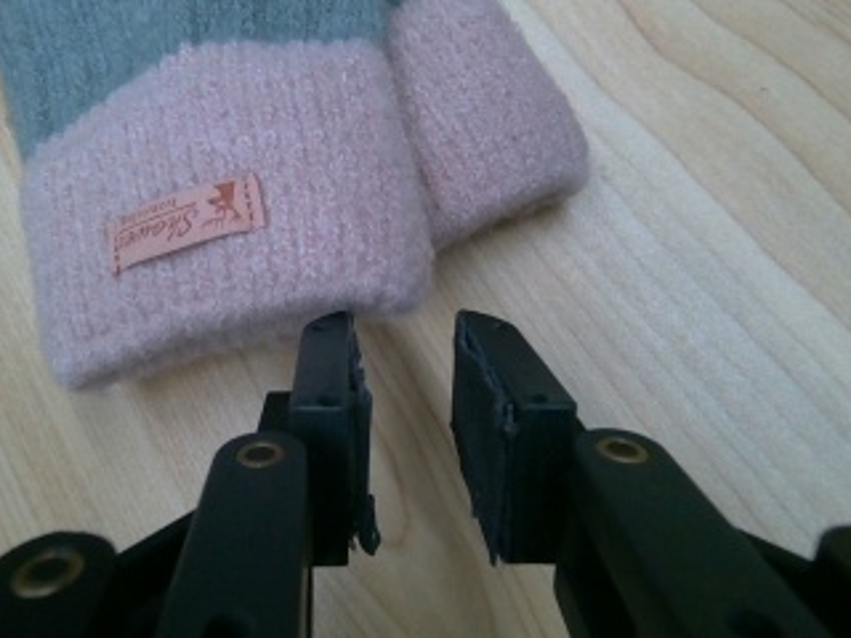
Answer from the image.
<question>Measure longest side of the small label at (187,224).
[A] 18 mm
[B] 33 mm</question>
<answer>[B] 33 mm</answer>
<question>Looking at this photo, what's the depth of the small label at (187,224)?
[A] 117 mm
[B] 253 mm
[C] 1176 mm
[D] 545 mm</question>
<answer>[A] 117 mm</answer>
